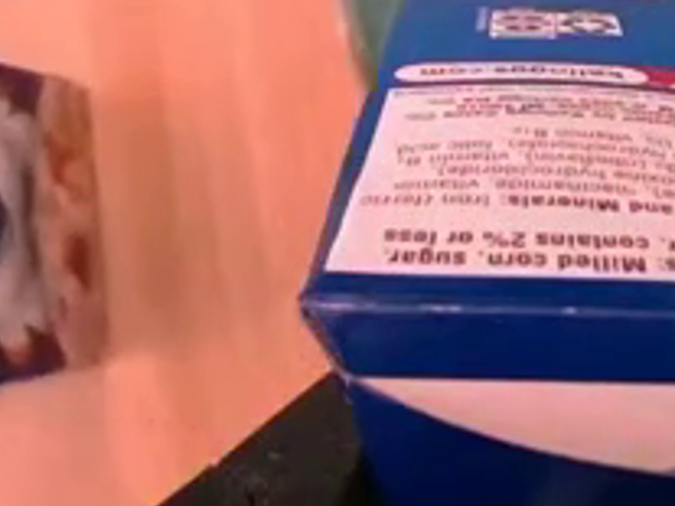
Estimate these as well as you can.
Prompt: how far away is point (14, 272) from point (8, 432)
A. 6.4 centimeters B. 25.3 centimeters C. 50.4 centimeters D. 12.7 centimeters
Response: A

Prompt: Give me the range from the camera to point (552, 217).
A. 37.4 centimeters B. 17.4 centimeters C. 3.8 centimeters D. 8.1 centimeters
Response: D

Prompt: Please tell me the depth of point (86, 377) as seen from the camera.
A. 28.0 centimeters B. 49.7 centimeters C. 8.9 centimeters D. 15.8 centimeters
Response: A

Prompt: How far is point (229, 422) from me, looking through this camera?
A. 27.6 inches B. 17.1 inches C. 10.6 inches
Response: C

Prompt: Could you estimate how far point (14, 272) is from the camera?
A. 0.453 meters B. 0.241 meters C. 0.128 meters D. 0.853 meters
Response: B

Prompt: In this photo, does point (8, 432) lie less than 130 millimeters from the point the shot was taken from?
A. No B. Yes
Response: A

